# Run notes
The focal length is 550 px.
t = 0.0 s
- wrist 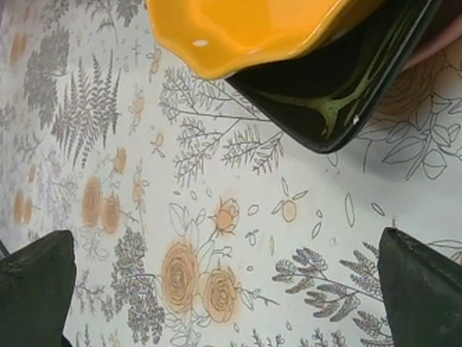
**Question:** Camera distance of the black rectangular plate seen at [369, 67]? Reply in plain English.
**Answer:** The depth is 0.176 meters.

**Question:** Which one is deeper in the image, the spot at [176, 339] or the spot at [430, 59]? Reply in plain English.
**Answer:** The spot at [176, 339] is the farther one.

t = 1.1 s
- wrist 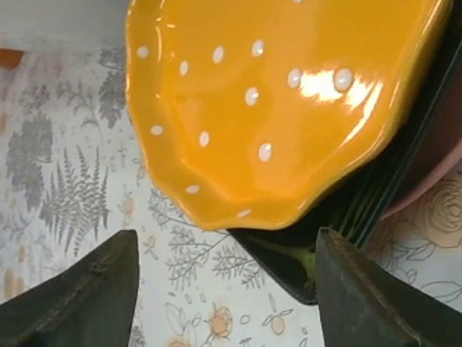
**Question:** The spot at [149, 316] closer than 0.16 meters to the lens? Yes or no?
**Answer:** No.

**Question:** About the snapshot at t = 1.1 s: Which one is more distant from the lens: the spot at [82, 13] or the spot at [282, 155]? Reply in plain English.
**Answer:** The spot at [82, 13] is more distant.

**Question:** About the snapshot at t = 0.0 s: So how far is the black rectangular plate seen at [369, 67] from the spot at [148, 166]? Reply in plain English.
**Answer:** Looks like 0.205 meters.

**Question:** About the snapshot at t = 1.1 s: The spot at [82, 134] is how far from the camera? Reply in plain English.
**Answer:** Depth: 0.485 meters.

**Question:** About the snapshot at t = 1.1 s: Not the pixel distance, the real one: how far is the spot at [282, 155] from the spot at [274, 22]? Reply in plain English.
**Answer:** About 0.058 meters apart.

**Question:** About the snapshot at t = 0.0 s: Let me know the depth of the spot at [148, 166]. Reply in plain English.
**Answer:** Looks like 0.353 meters.

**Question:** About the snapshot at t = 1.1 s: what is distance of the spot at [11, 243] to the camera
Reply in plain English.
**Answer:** It's roughly 0.625 meters from the lens.

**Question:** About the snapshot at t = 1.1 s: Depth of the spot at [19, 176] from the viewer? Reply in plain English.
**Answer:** The spot at [19, 176] sits about 0.616 meters away.

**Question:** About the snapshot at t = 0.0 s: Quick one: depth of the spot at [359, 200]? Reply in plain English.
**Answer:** Around 0.207 meters.

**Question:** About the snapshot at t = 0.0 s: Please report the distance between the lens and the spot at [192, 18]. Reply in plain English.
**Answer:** I'd say 0.243 meters.

